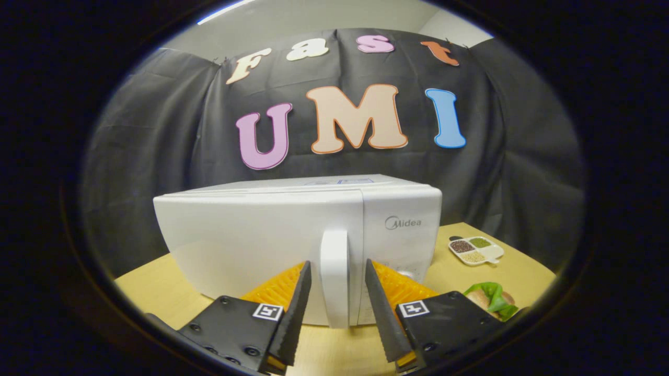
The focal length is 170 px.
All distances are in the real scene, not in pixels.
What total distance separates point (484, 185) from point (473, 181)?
0.088 m

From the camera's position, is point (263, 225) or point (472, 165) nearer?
point (263, 225)

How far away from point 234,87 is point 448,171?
1.173 meters

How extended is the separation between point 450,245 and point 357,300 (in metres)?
0.422

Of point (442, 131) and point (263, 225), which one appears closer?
point (263, 225)

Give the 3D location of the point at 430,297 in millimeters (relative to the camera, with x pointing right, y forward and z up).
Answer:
(49, 66, -64)

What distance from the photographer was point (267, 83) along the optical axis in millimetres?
600

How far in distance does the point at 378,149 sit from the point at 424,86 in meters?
0.410

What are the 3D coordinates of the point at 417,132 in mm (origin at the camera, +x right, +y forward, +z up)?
(304, 572, 277)

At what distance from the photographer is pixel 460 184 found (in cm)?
59.8

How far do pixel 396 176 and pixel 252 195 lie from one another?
56.2 centimetres

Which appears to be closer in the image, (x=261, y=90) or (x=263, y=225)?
(x=263, y=225)

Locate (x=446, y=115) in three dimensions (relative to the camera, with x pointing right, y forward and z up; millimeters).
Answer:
(447, 538, 382)

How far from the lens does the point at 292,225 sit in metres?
0.140

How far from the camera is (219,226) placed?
14.4 cm

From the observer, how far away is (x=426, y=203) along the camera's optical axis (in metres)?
0.140

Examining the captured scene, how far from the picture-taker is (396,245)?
14.8cm

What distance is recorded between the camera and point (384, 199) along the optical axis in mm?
140

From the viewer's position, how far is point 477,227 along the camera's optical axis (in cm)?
63.8

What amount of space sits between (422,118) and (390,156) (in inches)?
9.29

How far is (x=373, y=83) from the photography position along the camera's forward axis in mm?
545
